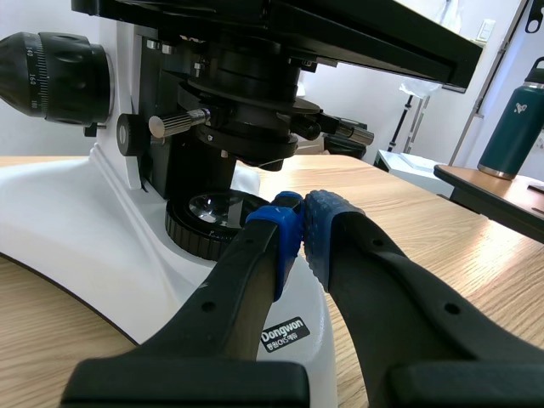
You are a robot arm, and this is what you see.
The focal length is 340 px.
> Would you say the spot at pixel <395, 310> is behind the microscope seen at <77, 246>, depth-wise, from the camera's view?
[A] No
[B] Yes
A
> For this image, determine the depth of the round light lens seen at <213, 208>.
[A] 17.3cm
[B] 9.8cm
A
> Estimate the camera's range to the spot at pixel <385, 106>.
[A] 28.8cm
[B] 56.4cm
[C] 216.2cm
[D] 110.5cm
C
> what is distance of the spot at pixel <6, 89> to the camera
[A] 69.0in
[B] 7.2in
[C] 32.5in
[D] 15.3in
B
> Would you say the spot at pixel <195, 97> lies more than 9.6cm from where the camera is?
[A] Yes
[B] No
A
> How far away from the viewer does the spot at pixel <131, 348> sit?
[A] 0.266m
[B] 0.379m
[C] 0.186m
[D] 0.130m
C
